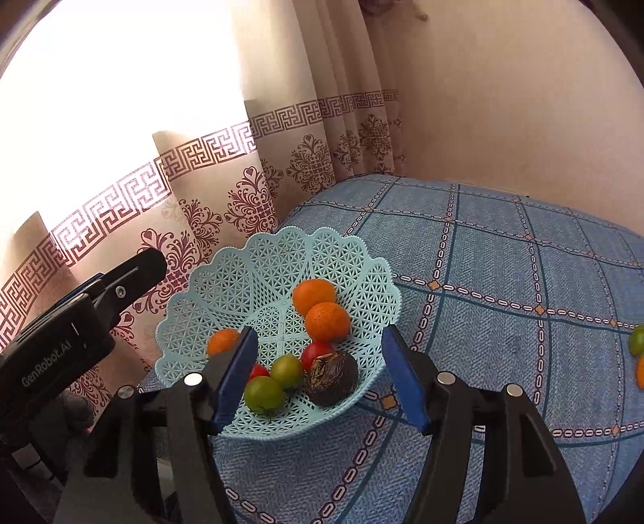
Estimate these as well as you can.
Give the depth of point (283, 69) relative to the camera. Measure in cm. 36.8 centimetres
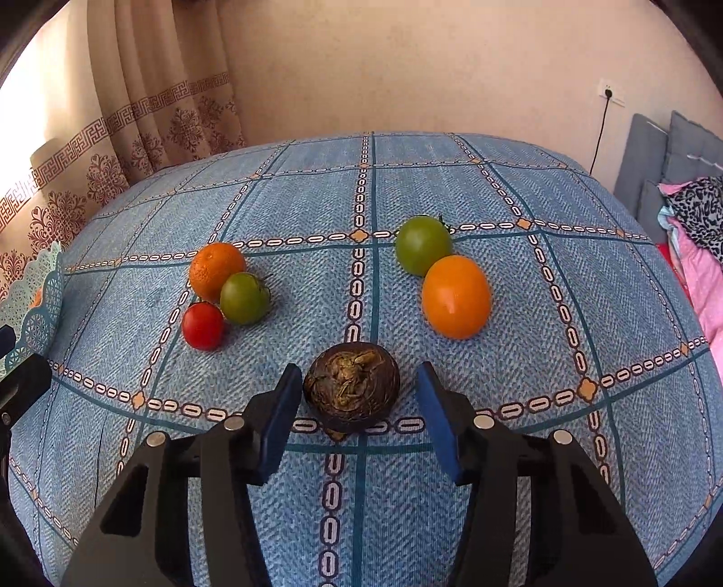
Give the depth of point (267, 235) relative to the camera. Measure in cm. 20.6 centimetres
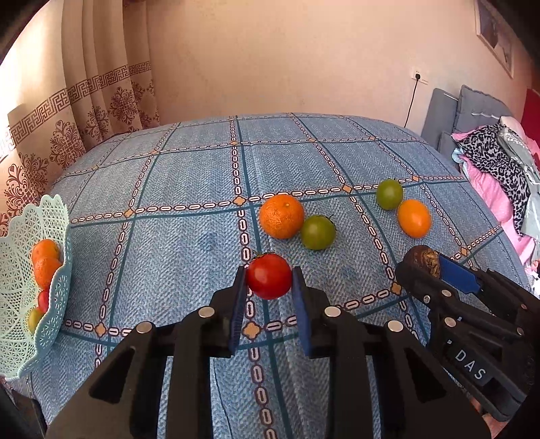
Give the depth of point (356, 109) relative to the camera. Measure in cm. 98.2 centimetres
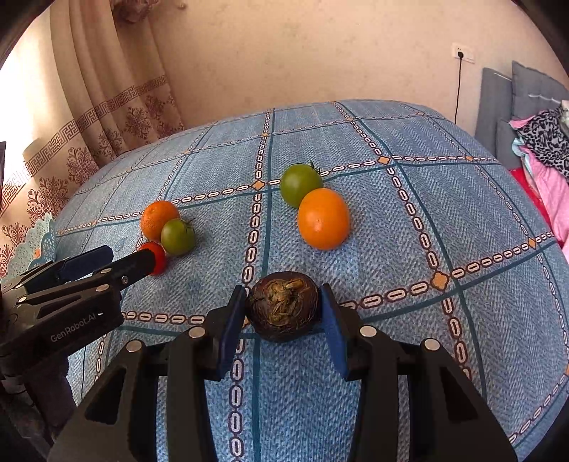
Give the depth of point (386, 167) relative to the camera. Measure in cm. 18.6 centimetres
